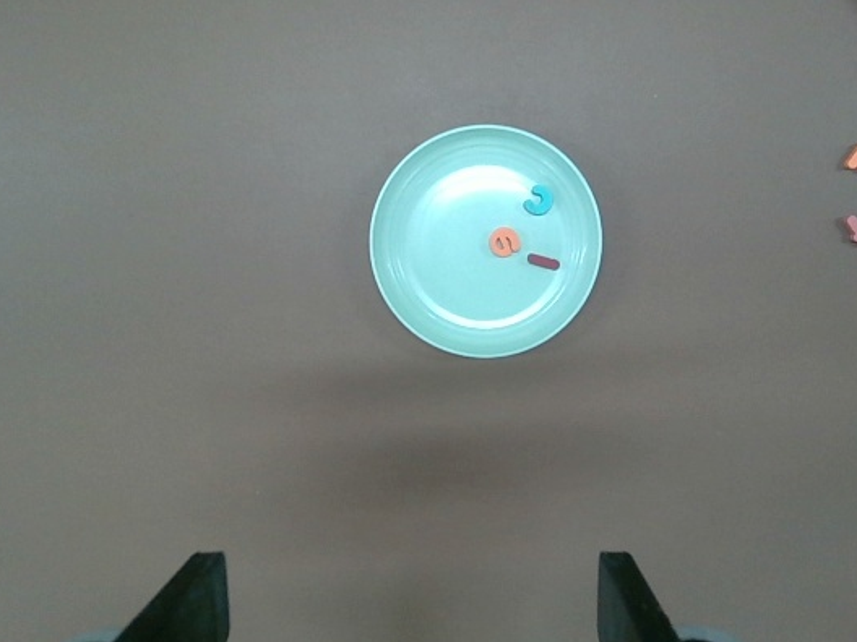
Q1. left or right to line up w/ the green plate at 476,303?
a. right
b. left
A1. a.

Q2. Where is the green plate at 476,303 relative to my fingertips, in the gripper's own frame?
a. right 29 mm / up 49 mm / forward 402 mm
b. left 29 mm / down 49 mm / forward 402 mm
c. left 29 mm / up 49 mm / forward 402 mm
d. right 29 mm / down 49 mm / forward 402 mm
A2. a.

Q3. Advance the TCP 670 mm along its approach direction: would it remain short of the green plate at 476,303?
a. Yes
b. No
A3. b.

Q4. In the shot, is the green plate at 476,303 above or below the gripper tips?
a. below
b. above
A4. b.

